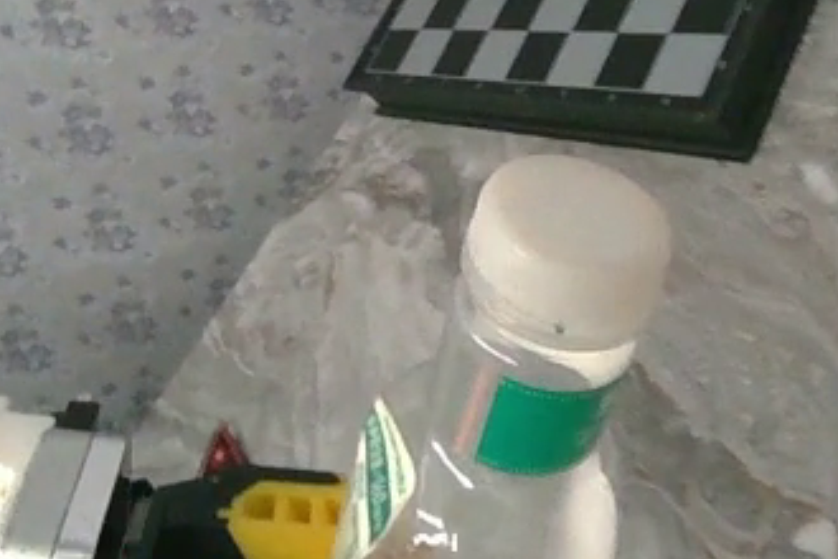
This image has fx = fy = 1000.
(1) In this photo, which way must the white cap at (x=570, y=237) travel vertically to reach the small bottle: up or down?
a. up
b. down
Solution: b.
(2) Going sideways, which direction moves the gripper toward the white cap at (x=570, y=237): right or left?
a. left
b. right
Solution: b.
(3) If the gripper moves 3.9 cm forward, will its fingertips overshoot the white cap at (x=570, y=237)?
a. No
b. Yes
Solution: a.
